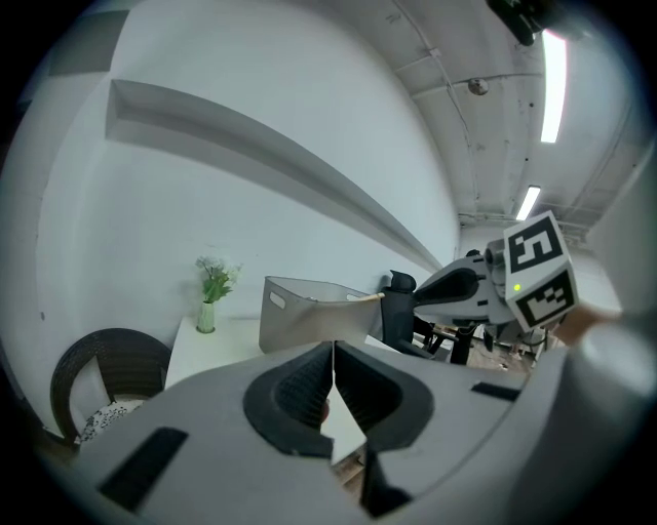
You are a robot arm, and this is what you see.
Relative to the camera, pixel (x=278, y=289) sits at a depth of 37.1 centimetres.
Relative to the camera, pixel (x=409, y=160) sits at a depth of 114.0 centimetres.
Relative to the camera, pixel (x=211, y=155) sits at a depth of 44.3 centimetres.
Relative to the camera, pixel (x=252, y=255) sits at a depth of 60.7 centimetres.
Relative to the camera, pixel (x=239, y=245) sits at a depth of 57.0 centimetres.
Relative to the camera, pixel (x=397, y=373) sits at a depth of 6.1 centimetres.
